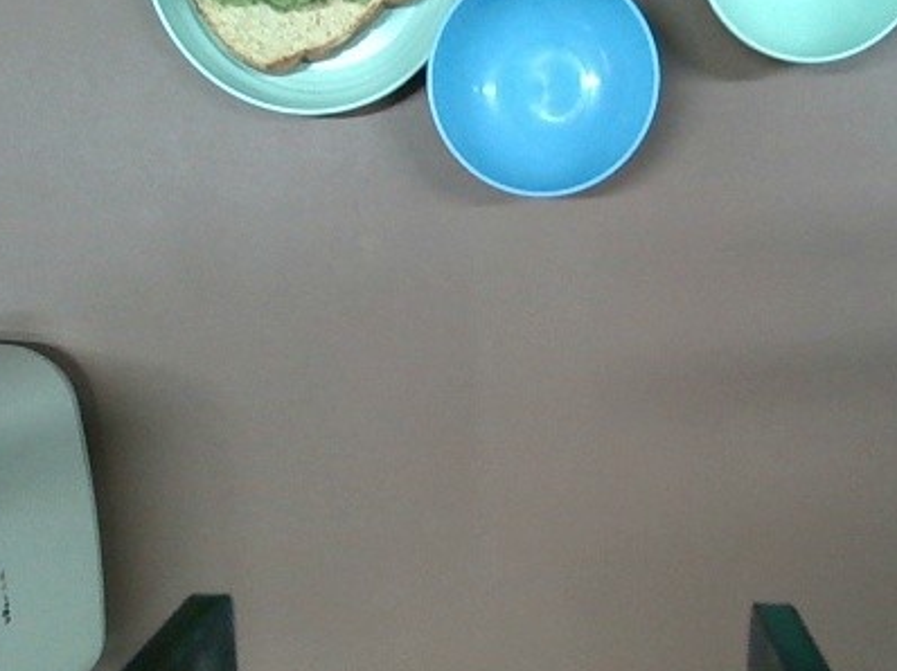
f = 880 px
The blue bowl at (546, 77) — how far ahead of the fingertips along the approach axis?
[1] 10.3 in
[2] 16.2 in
[2]
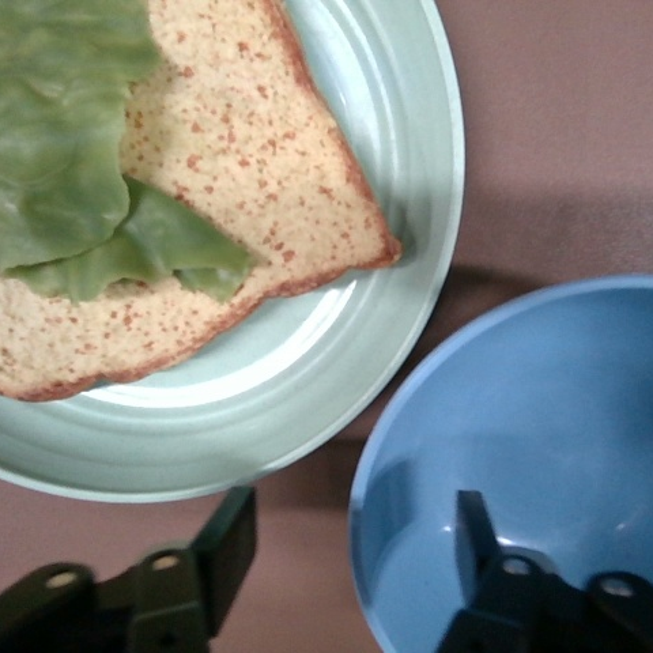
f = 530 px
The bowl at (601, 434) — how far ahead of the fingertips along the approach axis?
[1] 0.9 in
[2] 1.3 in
[1]
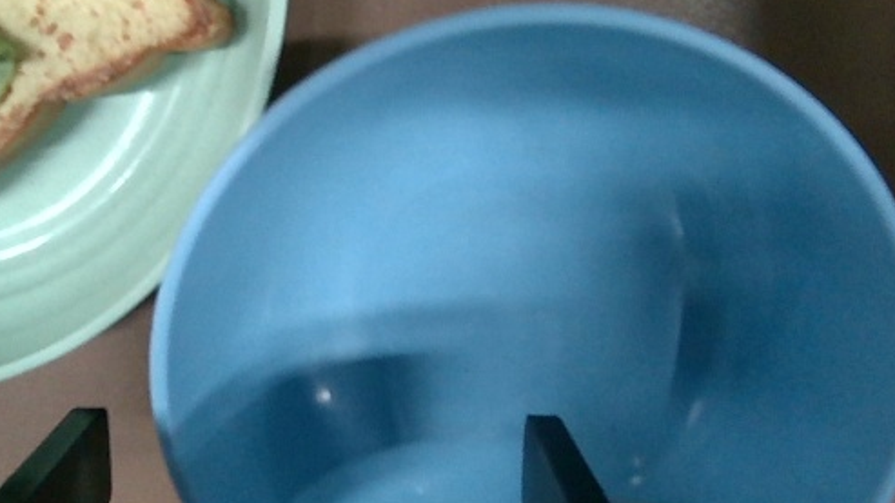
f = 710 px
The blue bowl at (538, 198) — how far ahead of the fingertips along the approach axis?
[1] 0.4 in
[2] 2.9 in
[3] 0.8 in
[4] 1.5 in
[1]
